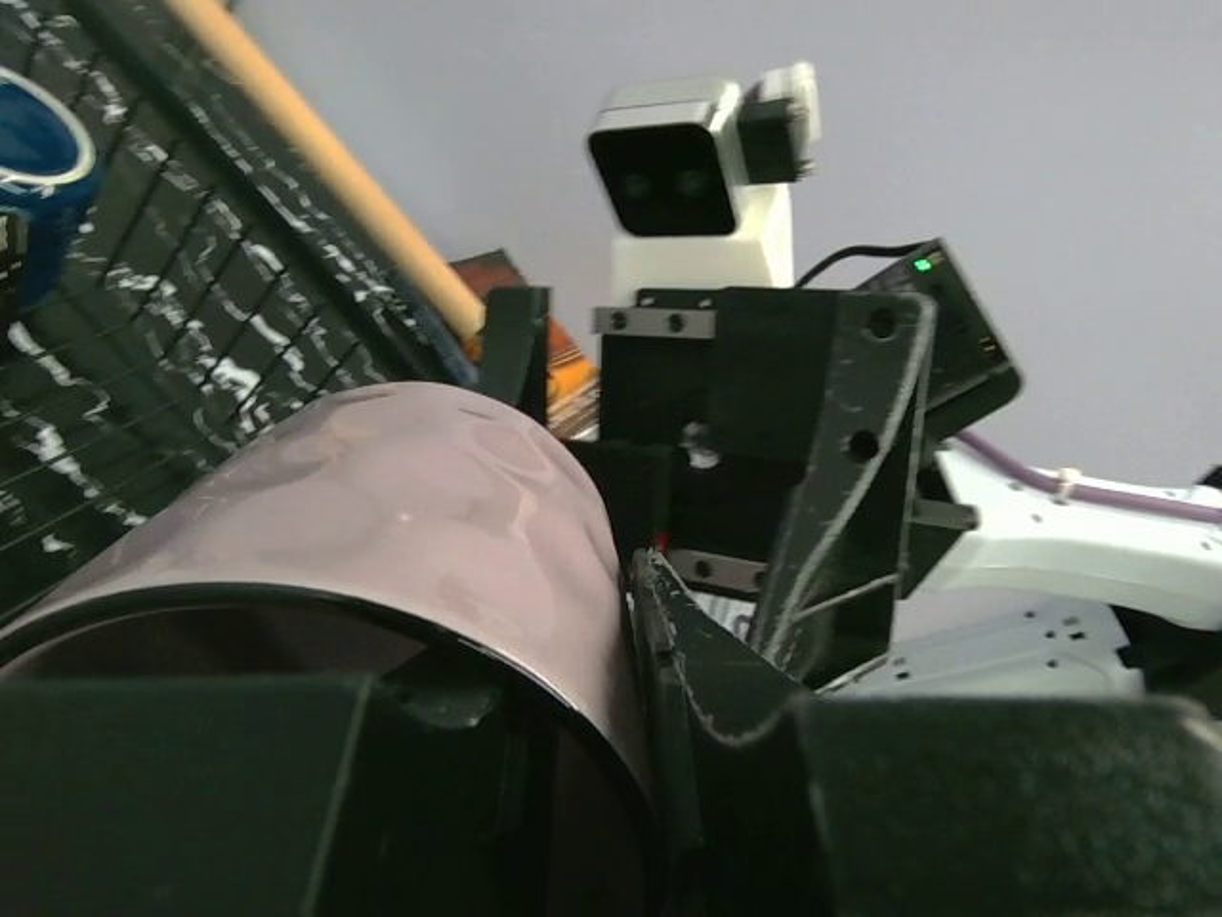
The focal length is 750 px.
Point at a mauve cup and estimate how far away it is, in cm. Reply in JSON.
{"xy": [409, 514], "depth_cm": 9.0}
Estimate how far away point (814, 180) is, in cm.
65.3
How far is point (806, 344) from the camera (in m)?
0.211
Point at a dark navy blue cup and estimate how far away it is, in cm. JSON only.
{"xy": [48, 153], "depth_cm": 34.5}
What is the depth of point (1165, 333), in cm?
63.4
